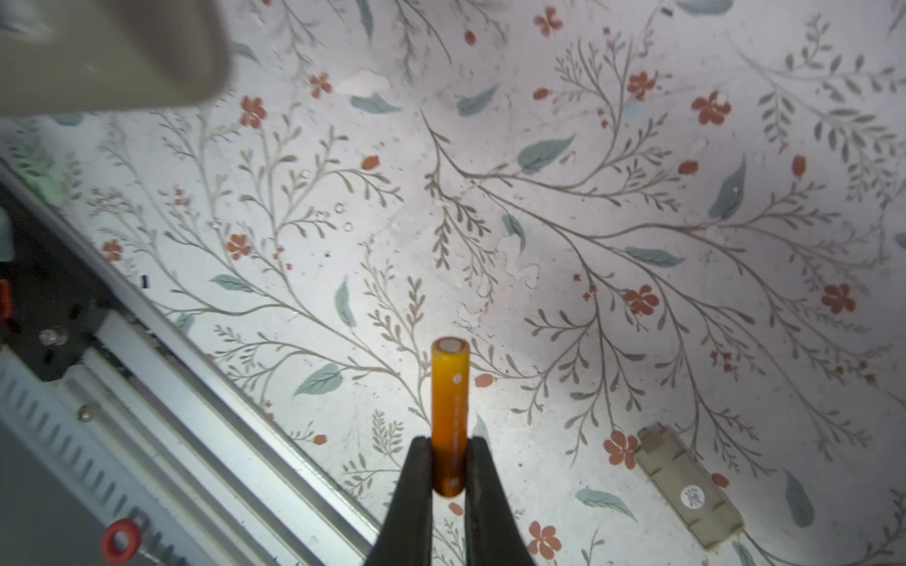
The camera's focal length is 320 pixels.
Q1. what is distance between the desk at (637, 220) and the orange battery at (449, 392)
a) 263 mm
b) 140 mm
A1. b

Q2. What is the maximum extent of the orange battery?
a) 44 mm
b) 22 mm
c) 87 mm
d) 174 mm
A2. a

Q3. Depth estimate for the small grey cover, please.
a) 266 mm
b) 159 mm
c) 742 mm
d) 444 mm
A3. b

